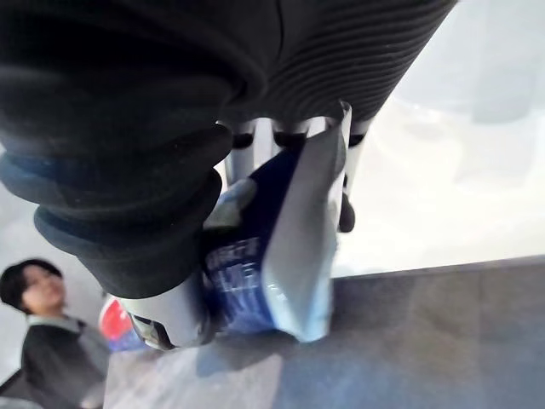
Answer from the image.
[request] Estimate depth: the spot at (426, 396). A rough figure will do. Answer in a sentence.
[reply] From where the picture was taken, the spot at (426, 396) is about 8 cm away.
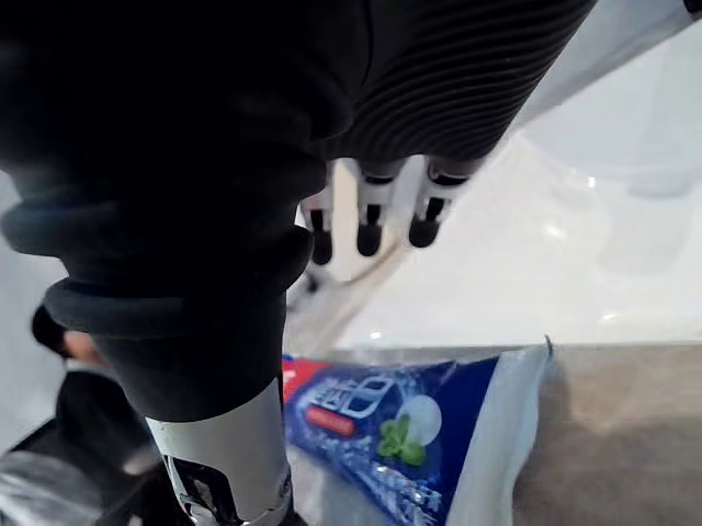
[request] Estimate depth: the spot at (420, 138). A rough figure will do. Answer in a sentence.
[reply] From where the picture was taken, the spot at (420, 138) is about 8 cm away.
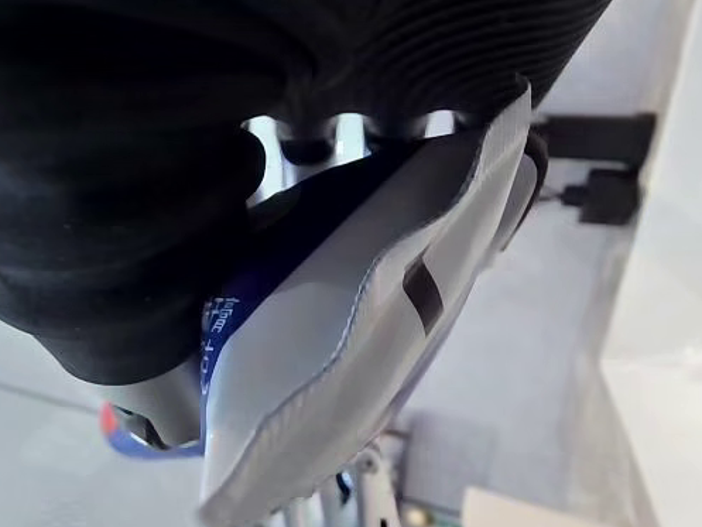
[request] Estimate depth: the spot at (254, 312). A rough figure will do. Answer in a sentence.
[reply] From where the picture was taken, the spot at (254, 312) is about 7 cm away.
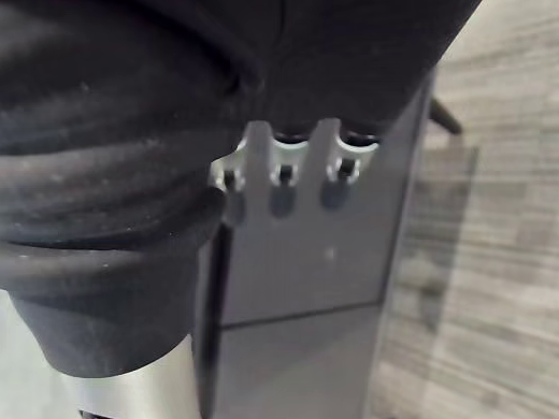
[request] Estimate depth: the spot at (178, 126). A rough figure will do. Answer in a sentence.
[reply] From where the picture was taken, the spot at (178, 126) is about 6 cm away.
